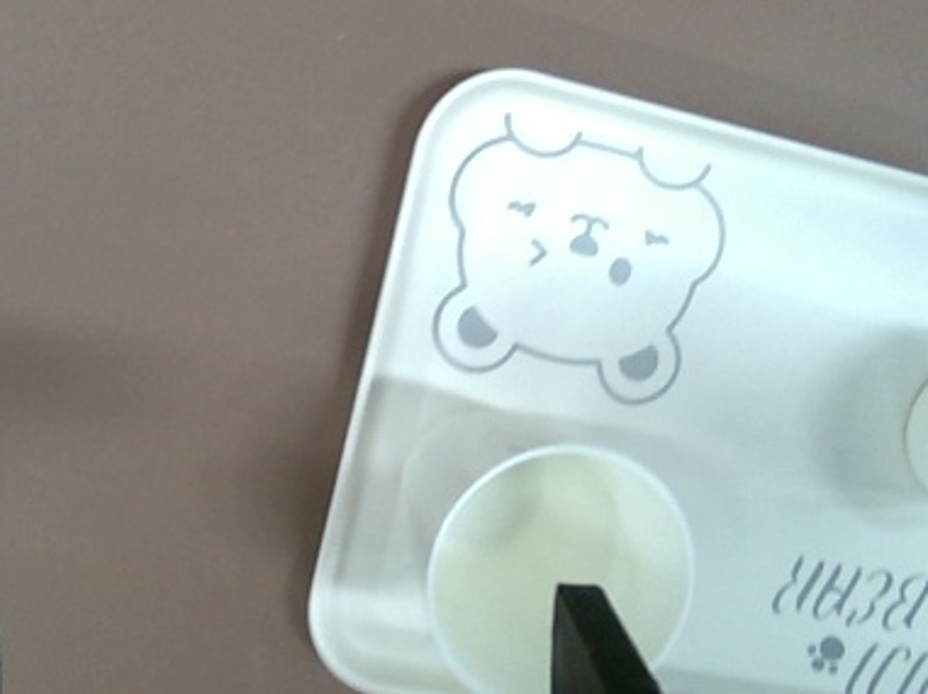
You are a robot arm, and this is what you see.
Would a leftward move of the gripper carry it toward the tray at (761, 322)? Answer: No.
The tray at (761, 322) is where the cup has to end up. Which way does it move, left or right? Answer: right
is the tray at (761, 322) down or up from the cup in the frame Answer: up
